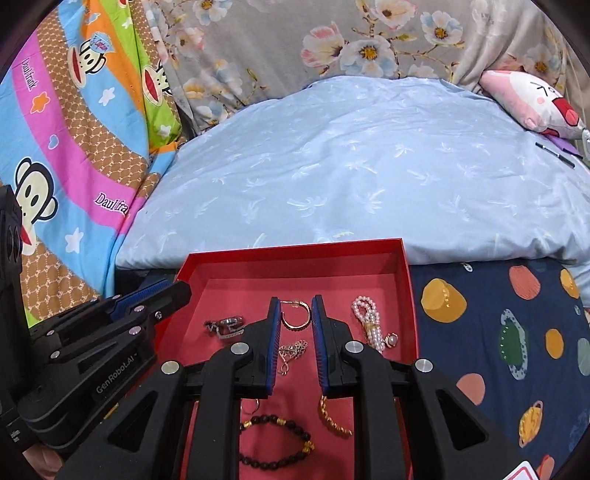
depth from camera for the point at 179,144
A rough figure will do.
73 cm

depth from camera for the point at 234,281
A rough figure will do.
27 cm

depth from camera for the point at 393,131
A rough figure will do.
39 cm

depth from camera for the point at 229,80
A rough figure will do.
74 cm

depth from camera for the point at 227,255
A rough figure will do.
25 cm

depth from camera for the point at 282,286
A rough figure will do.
25 cm

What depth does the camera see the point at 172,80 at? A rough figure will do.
63 cm

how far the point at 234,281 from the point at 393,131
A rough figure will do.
41 cm

